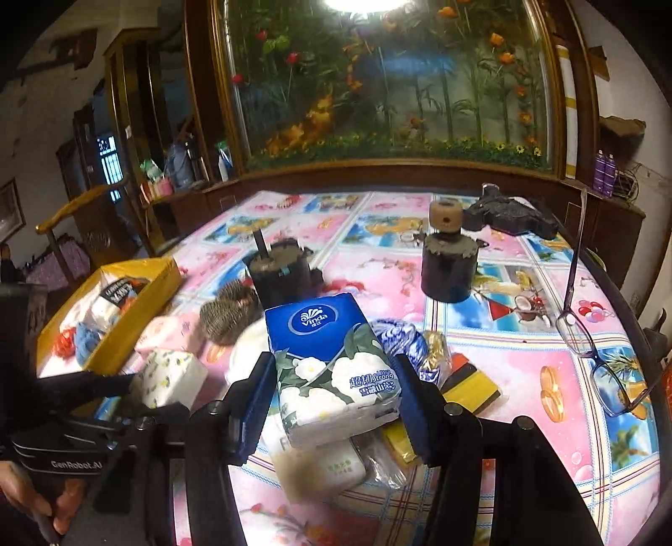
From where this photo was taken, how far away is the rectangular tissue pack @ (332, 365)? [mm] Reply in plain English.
Along the camera's viewing axis, the rectangular tissue pack @ (332, 365) is 107 millimetres out.
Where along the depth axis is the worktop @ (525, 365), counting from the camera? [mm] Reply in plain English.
Seen from the camera, the worktop @ (525, 365) lies at a depth of 164 millimetres.
